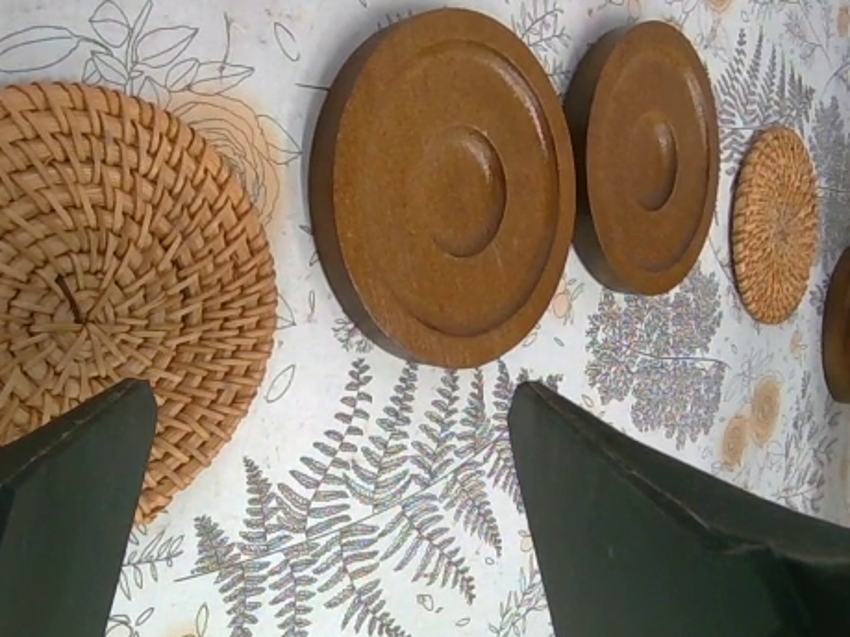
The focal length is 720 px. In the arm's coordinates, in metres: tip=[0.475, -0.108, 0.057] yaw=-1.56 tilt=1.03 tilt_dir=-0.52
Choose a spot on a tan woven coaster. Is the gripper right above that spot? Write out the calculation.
Tan woven coaster: at (49, 245)
Where the gripper would land: (234, 373)
Gap right in the image ≈ -0.043 m
Gap up in the image ≈ 0.030 m
Image right, in the arm's axes = (cos(yaw), sin(yaw)) = (cos(-1.56), sin(-1.56)) = (0.011, -1.000)
Image up, in the arm's axes = (-sin(yaw), cos(yaw)) = (1.000, 0.011)
Move = gap right × image right + gap up × image up = -0.043 × (0.011, -1.000) + 0.030 × (1.000, 0.011) = (0.030, 0.043) m
Target = tip + move = (0.475, -0.108) + (0.030, 0.043) = (0.505, -0.065) m
Length of the move = √(0.030² + 0.043²) = 0.052 m
Lined up (within 0.02 m)? 0.052 ≥ 0.02, so no
